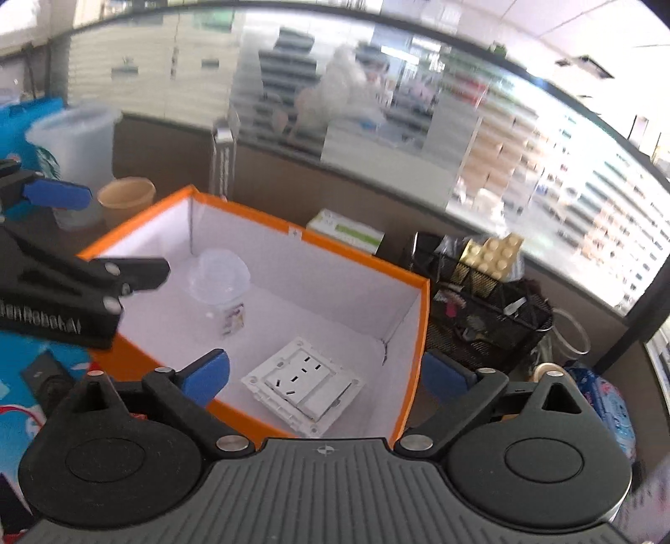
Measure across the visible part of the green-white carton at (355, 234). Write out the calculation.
Physical size ≈ 9.4 cm
Edge pixels: (313, 217), (380, 244)
Size in pixels = √((380 − 313)² + (244 − 217)²) = 72 px
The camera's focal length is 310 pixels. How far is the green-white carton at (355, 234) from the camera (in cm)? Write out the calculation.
Depth = focal length × physical size / size in pixels = 310 × 9.4 / 72 = 40.5 cm
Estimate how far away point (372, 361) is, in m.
0.332
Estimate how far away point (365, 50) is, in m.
0.296
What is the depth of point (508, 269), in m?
0.348
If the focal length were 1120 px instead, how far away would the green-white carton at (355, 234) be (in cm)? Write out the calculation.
Depth = focal length × physical size / size in pixels = 1120 × 9.4 / 72 = 146.2 cm
